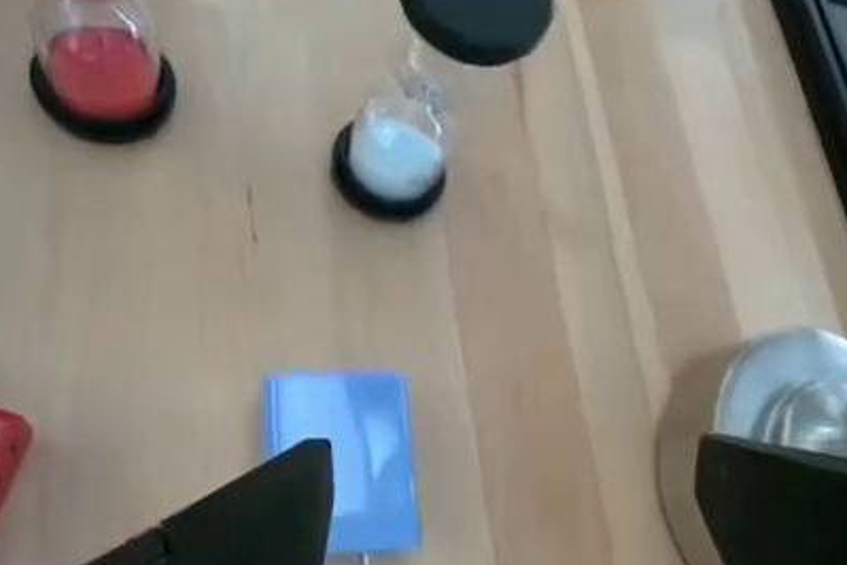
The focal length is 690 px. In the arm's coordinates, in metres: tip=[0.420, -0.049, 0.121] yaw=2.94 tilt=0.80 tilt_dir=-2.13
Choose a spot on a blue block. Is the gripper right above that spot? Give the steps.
Blue block: at (342, 406)
Spot straight below the gripper: (372, 542)
Offset right in the picture ≈ -0.012 m
Offset up in the picture ≈ 0.040 m
Picture right, in the arm's axes = (cos(yaw), sin(yaw)) = (cos(2.94), sin(2.94)) = (-0.980, 0.200)
Picture up, in the arm's axes = (-sin(yaw), cos(yaw)) = (-0.200, -0.980)
Move = offset right * picture right + offset up * picture up = -0.012 * (-0.980, 0.200) + 0.040 * (-0.200, -0.980) = (0.004, -0.042) m
Target = tip + move = (0.420, -0.049) + (0.004, -0.042) = (0.424, -0.091) m
Distance to move = sqrt(0.004^2 + (-0.042)^2) = 0.042 m
Lined up (within 0.02 m)? 0.042 >= 0.02, so no
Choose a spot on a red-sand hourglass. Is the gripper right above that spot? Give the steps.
Red-sand hourglass: at (102, 77)
Spot straight below the gripper: (372, 542)
Offset right in the picture ≈ -0.099 m
Offset up in the picture ≈ 0.144 m
Picture right, in the arm's axes = (cos(yaw), sin(yaw)) = (cos(2.94), sin(2.94)) = (-0.980, 0.200)
Picture up, in the arm's axes = (-sin(yaw), cos(yaw)) = (-0.200, -0.980)
Move = offset right * picture right + offset up * picture up = -0.099 * (-0.980, 0.200) + 0.144 * (-0.200, -0.980) = (0.068, -0.161) m
Target = tip + move = (0.420, -0.049) + (0.068, -0.161) = (0.488, -0.210) m
Distance to move = sqrt(0.068^2 + (-0.161)^2) = 0.175 m
Lined up (within 0.02 m)? 0.175 >= 0.02, so no
